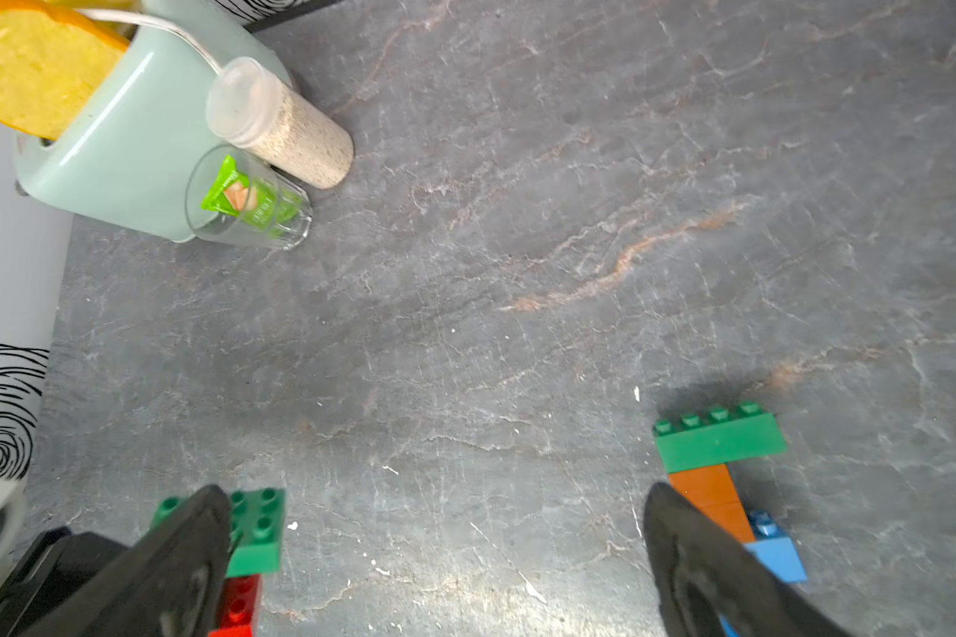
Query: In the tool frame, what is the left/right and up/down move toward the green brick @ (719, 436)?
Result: right 0.164 m, down 0.106 m
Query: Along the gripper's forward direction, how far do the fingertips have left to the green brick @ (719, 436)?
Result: 0.117 m
